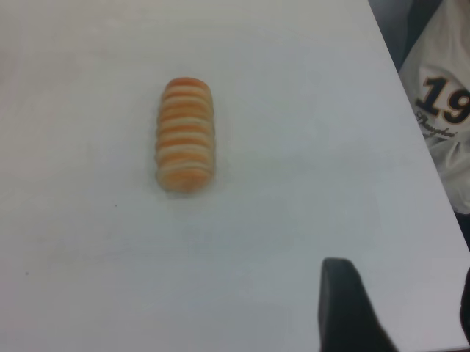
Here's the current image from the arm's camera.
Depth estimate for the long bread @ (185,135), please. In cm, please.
47 centimeters from the camera.

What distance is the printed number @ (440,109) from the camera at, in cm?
I'd estimate 66 centimeters.

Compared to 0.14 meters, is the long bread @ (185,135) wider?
No

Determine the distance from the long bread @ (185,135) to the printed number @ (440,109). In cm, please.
About 40 centimeters, straight-line.

